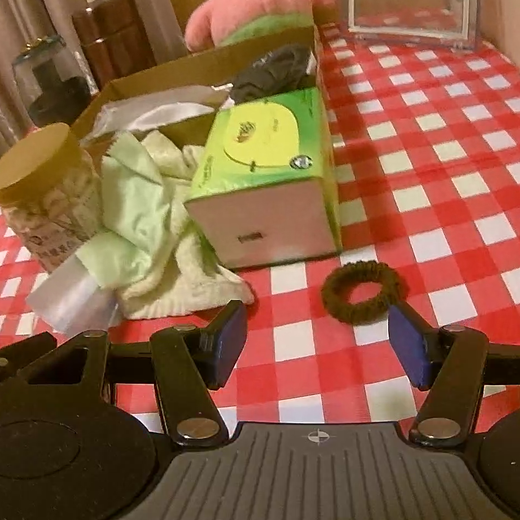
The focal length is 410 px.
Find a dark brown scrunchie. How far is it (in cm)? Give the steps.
Pixel: (347, 276)
Edge pixels: (331, 314), (389, 267)
Apparent size = sqrt((389 - 331)^2 + (314 - 267)^2) = 75 px
Physical size: about 5.2 cm
Distance = focal length * physical size / apparent size = 410 * 5.2 / 75 = 28.4 cm
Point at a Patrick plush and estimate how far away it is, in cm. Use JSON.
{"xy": [253, 3], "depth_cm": 52.6}
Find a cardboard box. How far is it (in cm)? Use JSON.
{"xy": [262, 199], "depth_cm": 26.8}
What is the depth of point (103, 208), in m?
0.31
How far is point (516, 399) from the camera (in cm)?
19.2
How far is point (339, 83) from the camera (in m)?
0.52
